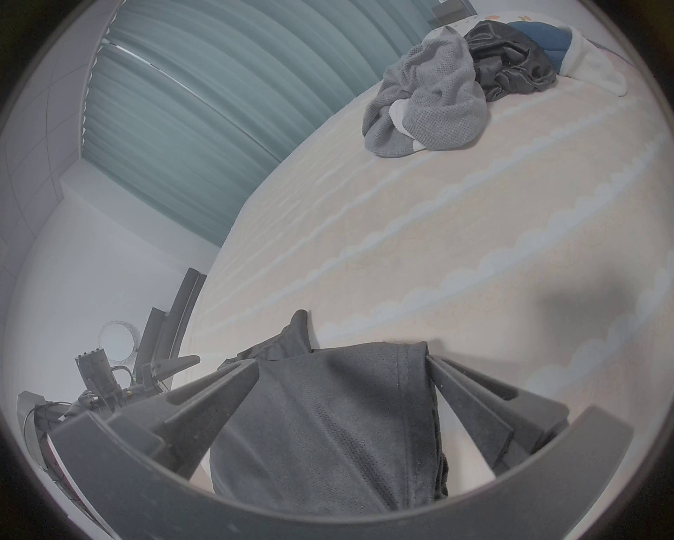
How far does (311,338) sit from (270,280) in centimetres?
15.4

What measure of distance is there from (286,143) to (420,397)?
1655mm

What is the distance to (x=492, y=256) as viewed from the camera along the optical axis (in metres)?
0.096

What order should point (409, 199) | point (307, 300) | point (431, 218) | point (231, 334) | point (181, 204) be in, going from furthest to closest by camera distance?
point (181, 204), point (231, 334), point (307, 300), point (409, 199), point (431, 218)

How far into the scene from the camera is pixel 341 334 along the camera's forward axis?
0.151 metres

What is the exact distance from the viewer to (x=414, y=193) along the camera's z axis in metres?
0.166

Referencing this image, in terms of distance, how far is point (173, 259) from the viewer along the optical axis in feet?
5.962

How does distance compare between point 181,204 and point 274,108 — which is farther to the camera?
point 181,204

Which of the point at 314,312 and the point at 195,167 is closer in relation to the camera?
the point at 314,312

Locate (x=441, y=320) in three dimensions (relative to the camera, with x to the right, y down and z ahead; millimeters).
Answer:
(66, 31, 103)

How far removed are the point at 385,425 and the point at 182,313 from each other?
2544 mm

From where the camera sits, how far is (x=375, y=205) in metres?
0.199

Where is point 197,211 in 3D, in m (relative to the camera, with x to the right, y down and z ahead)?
(-1.646, -0.701, 1.779)

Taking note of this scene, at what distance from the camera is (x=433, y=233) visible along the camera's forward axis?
0.440 ft

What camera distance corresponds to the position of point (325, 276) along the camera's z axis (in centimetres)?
20.0

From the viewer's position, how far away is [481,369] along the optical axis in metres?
0.075

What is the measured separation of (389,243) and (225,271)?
62.3 cm

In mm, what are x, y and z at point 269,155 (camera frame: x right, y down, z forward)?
(-568, -971, 1322)

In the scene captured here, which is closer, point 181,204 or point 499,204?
point 499,204

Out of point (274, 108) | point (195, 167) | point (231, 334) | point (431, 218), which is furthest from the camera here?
point (195, 167)

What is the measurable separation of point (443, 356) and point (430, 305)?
3.4 cm

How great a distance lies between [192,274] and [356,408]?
266.2cm

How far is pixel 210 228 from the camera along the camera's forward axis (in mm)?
2005
